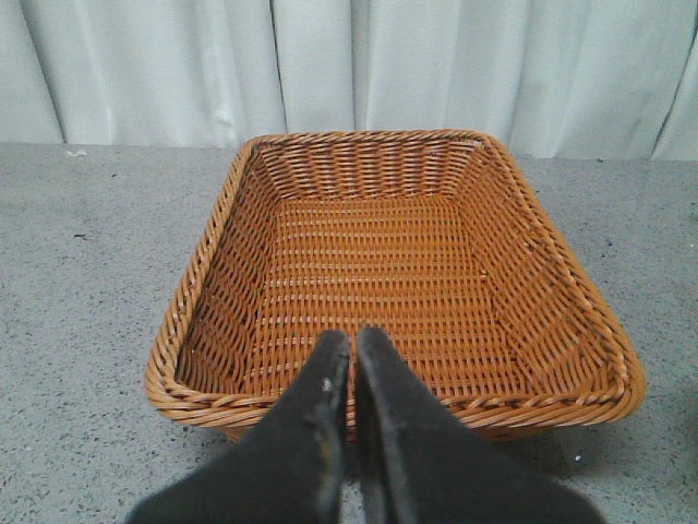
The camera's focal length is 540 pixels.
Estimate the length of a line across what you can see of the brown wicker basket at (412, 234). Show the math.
Actual span ~ 24.2 cm
Edges: (180, 284), (592, 284)
Span in pixels = 592 - 180 = 412 px
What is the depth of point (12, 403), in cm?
33.0
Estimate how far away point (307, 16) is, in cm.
56.4
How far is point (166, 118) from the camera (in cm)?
65.1
